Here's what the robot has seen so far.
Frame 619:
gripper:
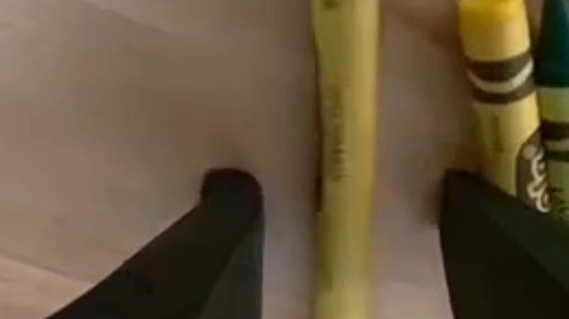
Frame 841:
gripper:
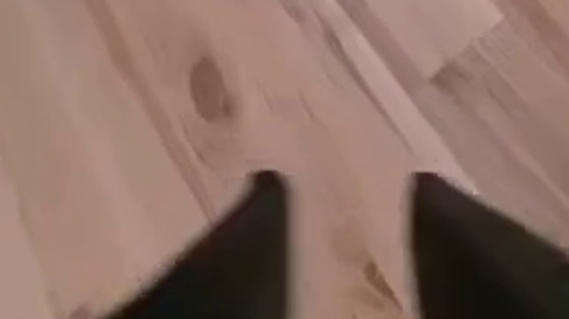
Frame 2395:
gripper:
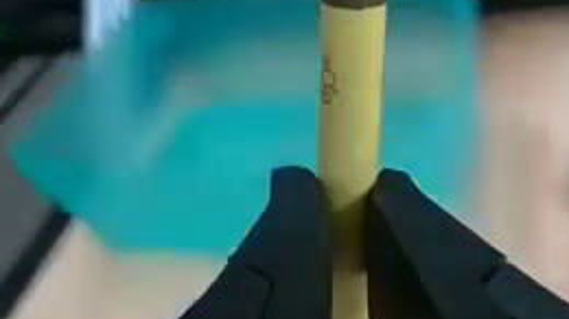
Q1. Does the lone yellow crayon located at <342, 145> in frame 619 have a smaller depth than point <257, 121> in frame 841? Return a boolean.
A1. true

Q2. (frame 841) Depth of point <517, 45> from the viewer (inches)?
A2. 9.3 inches

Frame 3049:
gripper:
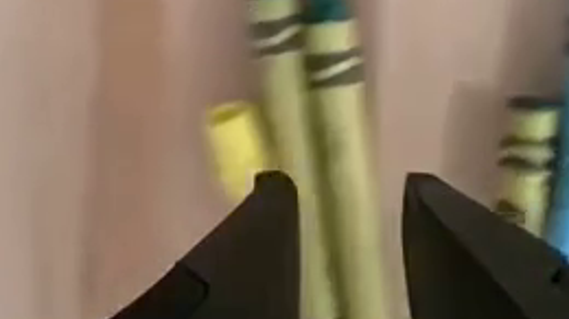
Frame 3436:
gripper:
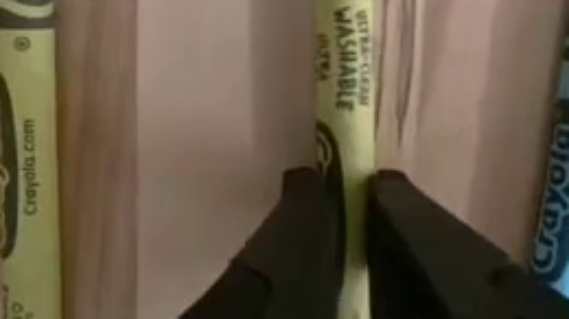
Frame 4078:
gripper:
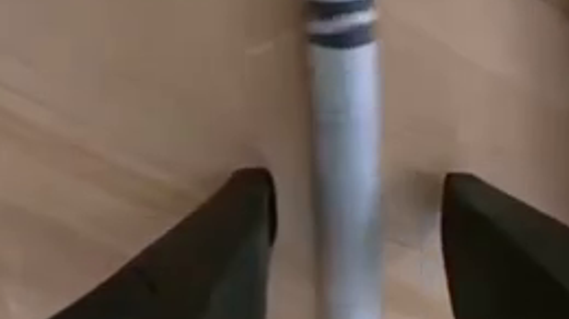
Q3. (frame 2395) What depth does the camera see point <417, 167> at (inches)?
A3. 9.3 inches

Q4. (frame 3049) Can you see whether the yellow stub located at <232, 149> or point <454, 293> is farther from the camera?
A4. the yellow stub located at <232, 149>

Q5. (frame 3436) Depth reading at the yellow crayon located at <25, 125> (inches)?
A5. 4.0 inches

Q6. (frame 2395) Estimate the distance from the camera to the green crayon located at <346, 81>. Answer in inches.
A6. 3.6 inches

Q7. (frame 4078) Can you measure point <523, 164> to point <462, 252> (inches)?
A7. 0.7 inches

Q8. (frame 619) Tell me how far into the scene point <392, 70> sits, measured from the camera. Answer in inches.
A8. 3.9 inches

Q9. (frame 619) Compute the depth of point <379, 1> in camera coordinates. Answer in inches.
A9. 3.7 inches

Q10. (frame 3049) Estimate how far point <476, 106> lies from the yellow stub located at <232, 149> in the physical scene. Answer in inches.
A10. 1.8 inches

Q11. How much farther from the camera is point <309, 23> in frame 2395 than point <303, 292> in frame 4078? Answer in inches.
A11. 9.6 inches

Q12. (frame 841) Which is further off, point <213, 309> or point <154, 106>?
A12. point <154, 106>

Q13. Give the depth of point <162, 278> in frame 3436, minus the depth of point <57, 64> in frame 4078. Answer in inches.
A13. 1.0 inches

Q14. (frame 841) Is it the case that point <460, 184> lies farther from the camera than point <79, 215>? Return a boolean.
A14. false

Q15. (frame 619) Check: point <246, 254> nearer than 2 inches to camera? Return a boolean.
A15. false

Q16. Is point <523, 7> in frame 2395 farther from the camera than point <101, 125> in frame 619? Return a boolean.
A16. true

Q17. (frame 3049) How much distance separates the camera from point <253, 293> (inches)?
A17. 2.7 inches

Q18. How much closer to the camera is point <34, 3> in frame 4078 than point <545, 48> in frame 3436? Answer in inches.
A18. 0.9 inches

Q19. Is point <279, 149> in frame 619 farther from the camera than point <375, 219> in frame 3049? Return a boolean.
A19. false

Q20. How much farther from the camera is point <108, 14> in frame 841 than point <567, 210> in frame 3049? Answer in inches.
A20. 8.1 inches

